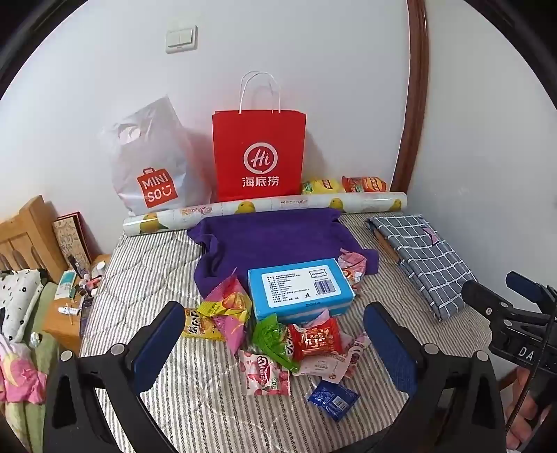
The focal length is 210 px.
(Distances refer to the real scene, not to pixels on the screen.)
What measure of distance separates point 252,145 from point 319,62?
36.0 cm

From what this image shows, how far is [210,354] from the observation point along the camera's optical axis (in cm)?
28.2

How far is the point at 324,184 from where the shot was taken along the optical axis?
2.130ft

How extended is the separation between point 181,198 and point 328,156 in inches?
19.34

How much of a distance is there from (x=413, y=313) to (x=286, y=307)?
0.881 ft

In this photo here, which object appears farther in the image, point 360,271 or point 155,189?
point 155,189

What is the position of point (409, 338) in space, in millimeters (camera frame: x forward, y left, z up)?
(70, -56, -40)

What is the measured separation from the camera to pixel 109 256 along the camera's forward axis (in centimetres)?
67.0

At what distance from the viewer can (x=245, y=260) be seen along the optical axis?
0.444m

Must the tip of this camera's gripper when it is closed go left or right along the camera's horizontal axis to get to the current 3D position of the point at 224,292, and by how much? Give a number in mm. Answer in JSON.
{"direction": "left", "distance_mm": 75}

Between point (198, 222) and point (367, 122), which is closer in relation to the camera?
point (198, 222)

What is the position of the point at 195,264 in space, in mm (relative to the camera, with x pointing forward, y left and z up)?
(431, 168, -47)

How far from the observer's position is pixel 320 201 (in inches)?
22.21

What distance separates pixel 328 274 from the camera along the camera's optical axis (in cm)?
34.5

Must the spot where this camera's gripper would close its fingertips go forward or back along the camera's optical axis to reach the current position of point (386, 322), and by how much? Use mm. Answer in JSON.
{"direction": "back", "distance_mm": 47}

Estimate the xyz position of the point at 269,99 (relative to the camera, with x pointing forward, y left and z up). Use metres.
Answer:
(0.524, 0.016, 0.414)

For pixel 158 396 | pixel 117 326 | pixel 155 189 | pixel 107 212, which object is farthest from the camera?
pixel 107 212

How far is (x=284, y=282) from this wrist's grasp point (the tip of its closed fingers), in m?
0.201

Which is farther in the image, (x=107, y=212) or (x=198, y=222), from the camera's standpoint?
(x=107, y=212)

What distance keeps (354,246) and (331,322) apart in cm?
21.9

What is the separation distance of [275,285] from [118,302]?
0.317 metres

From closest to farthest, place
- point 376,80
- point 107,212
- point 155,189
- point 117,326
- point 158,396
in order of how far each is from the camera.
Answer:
point 158,396 < point 117,326 < point 155,189 < point 376,80 < point 107,212

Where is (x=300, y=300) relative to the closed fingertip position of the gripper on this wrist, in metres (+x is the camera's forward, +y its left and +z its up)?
(0.174, -0.038, -0.051)

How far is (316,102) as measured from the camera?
1.811 feet

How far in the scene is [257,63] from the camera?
44.4cm

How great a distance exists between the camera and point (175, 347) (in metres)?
0.282

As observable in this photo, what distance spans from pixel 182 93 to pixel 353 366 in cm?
72.9
